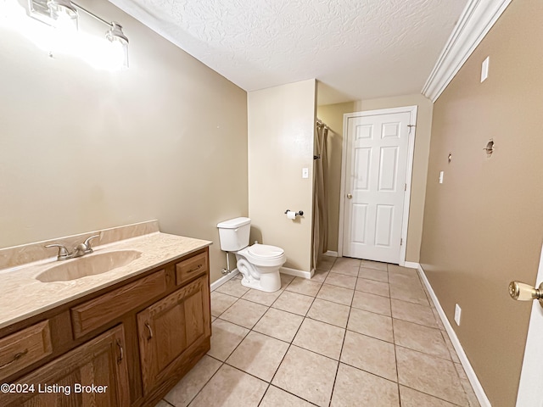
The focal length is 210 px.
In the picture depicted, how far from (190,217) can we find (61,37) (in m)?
1.35

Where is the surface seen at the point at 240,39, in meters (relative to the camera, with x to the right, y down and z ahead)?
(-0.24, -1.26, 1.62)

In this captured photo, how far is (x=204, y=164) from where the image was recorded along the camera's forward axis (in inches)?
81.0

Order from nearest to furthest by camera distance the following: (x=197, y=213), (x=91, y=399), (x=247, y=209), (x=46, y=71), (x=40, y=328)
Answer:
(x=40, y=328) → (x=91, y=399) → (x=46, y=71) → (x=197, y=213) → (x=247, y=209)

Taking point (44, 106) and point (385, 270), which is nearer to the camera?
point (44, 106)

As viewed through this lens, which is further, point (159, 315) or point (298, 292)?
point (298, 292)

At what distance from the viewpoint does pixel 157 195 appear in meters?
1.63

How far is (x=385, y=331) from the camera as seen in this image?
65.9 inches

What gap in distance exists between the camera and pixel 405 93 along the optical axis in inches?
103

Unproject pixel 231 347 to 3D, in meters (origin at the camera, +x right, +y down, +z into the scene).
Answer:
(-0.29, 1.03, 1.51)

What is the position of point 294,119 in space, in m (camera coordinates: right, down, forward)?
(0.26, -0.95, 2.38)

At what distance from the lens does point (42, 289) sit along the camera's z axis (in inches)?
31.2

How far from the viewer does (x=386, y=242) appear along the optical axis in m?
2.95

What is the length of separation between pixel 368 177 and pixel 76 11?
10.0 ft

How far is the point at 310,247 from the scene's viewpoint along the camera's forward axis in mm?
2477

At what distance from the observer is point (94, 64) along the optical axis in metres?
1.24

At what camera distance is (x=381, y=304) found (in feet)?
6.63

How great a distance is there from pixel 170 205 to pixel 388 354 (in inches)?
76.9

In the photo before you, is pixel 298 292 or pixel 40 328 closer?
pixel 40 328

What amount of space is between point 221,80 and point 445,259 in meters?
2.70

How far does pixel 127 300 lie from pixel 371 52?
7.82ft

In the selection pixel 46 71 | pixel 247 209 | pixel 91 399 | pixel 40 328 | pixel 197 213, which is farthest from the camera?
pixel 247 209

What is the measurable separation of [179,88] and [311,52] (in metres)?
1.15
